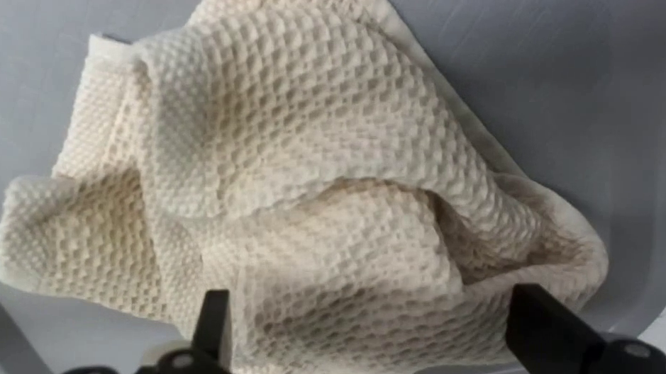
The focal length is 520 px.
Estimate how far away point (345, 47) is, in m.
0.15
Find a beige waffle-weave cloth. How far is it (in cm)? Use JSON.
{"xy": [325, 141], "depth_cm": 15.9}
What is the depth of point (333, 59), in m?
0.15
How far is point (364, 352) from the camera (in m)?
0.17
